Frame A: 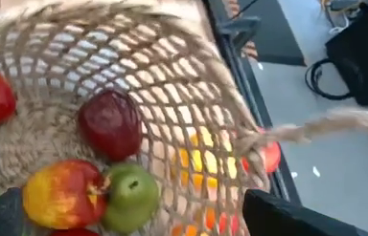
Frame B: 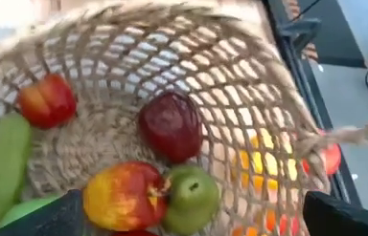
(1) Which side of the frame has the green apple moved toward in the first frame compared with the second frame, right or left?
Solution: left
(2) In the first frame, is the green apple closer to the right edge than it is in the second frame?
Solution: no
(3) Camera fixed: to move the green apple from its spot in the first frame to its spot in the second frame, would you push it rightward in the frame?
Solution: yes
